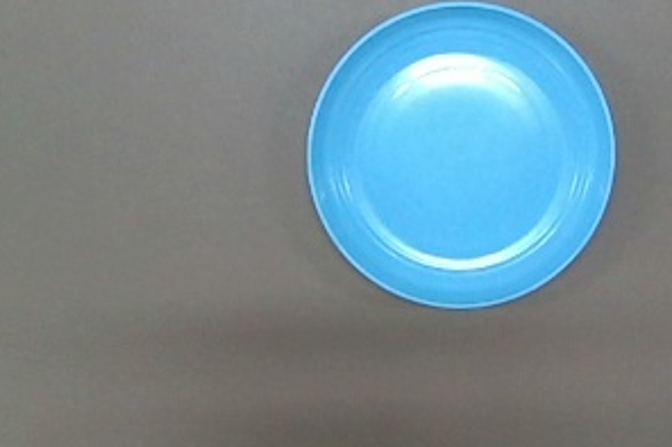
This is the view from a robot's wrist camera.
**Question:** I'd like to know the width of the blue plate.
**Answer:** 0.196 m

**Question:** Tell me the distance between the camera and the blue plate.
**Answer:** 0.583 m

